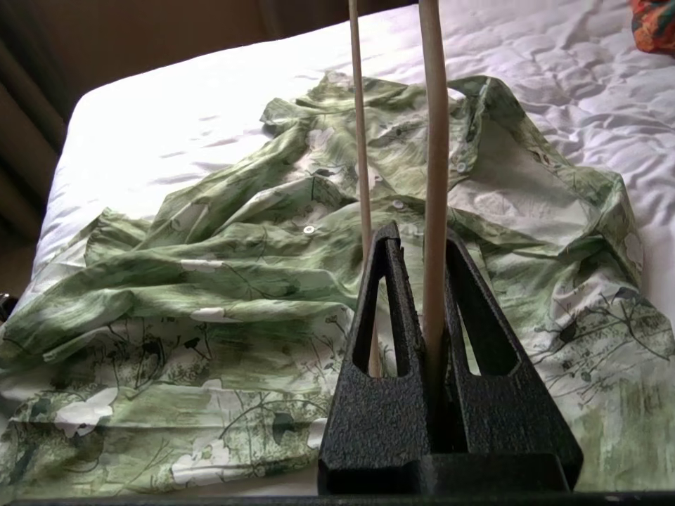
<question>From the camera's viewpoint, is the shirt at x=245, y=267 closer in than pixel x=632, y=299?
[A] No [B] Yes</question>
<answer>A</answer>
